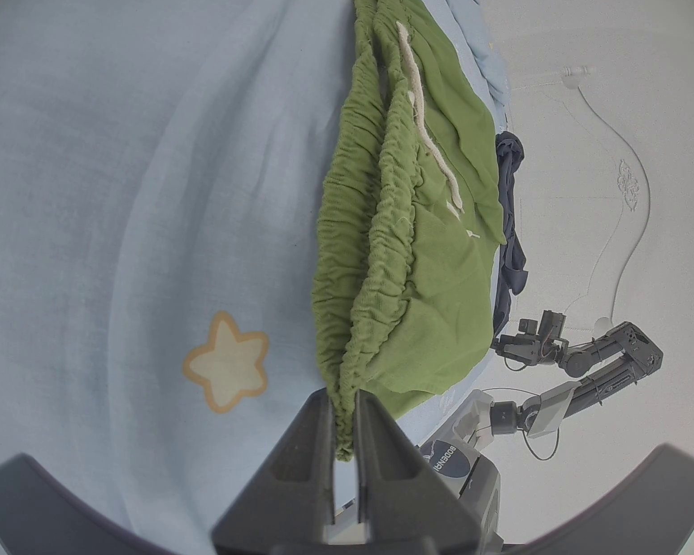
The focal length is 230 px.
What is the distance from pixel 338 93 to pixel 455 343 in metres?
0.156

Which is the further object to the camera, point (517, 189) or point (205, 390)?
point (517, 189)

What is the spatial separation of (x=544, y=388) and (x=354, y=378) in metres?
0.960

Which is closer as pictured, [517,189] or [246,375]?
[246,375]

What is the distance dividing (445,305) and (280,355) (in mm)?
84

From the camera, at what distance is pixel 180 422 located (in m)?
0.061

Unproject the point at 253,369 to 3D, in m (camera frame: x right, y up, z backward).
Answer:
(-0.037, -0.037, -0.085)

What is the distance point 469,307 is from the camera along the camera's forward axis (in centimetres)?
13.1

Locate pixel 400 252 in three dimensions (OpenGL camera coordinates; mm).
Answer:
(22, 10, -94)

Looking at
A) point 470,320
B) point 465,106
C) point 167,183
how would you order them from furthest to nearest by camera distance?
point 465,106
point 470,320
point 167,183

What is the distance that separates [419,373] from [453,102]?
20.3cm

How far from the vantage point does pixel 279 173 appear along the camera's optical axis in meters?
0.088

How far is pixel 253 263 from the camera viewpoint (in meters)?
0.083

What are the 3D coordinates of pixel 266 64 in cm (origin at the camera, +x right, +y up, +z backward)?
(-3.4, 9.1, -7.3)

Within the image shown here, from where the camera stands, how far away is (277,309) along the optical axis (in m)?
0.093

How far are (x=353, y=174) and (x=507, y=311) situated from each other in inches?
28.66

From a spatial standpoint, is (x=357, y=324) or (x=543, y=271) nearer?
(x=357, y=324)

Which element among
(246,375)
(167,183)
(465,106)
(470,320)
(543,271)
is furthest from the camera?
(543,271)

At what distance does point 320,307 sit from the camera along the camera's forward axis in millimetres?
93

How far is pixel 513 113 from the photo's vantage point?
880 mm

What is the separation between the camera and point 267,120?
0.080 m

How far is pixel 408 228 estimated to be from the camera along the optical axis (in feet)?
0.316

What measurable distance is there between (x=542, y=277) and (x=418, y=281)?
3.356 ft
